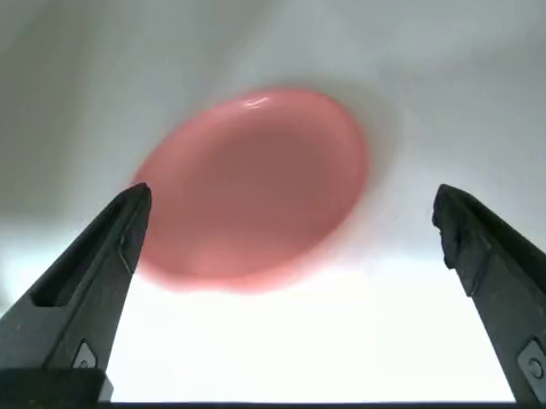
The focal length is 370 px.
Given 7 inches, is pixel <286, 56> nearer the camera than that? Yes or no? No.
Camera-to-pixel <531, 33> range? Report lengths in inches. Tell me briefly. Looks like 8.4 inches.
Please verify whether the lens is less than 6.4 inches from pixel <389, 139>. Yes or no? No.
